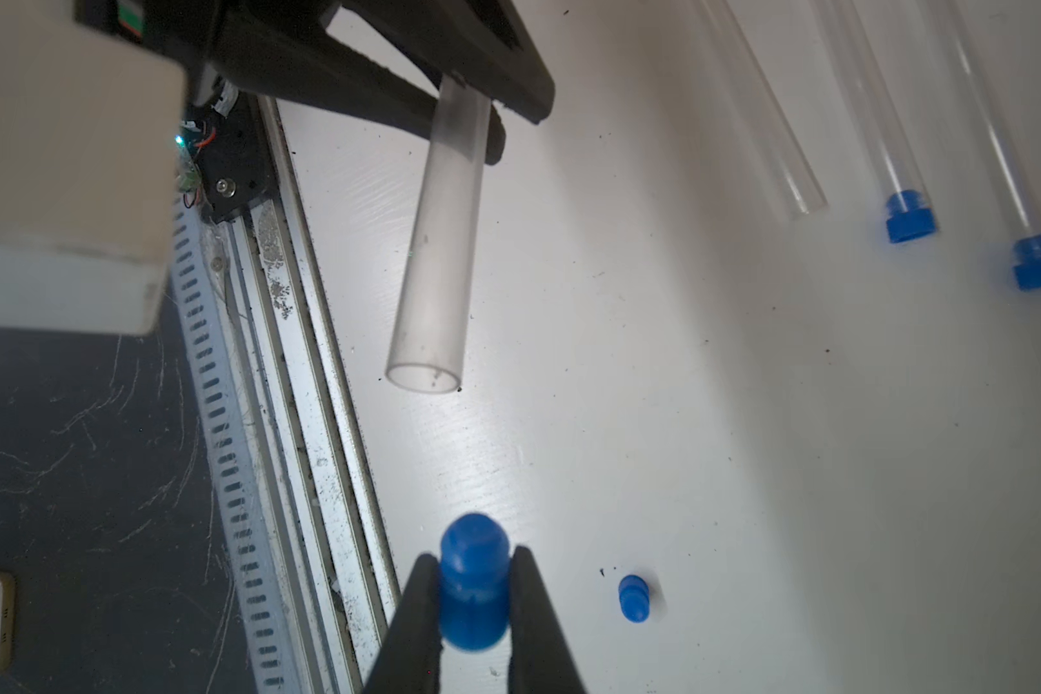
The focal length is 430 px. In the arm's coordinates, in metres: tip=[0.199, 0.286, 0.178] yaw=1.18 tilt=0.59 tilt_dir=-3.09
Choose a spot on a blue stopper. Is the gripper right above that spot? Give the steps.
Blue stopper: pixel (475, 561)
Going straight down, the gripper lands at: (464, 579)
Error right in the picture ≈ 0.005 m
Error up in the picture ≈ 0.009 m
Picture right, in the arm's axes = (cos(yaw), sin(yaw)) = (cos(1.18), sin(1.18)) = (0.381, 0.925)
Picture up, in the arm's axes = (-sin(yaw), cos(yaw)) = (-0.925, 0.381)
Move = error right * picture right + error up * picture up = 0.005 * (0.381, 0.925) + 0.009 * (-0.925, 0.381) = (-0.006, 0.008) m
Target = tip + move = (0.199, 0.286) + (-0.006, 0.008) = (0.193, 0.294) m
Length of the move = sqrt((-0.006)^2 + 0.008^2) = 0.010 m
Lined up (within 0.02 m)? 0.010 < 0.02, so yes
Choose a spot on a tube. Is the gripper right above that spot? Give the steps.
Tube: pixel (910, 215)
Going straight down, the gripper lands at: (464, 579)
Error right in the picture ≈ 0.172 m
Error up in the picture ≈ 0.112 m
Picture right, in the arm's axes = (cos(yaw), sin(yaw)) = (cos(1.18), sin(1.18)) = (0.381, 0.925)
Picture up, in the arm's axes = (-sin(yaw), cos(yaw)) = (-0.925, 0.381)
Move = error right * picture right + error up * picture up = 0.172 * (0.381, 0.925) + 0.112 * (-0.925, 0.381) = (-0.038, 0.202) m
Target = tip + move = (0.199, 0.286) + (-0.038, 0.202) = (0.161, 0.488) m
Length of the move = sqrt((-0.038)^2 + 0.202^2) = 0.206 m
Lined up (within 0.02 m)? 0.206 >= 0.02, so no
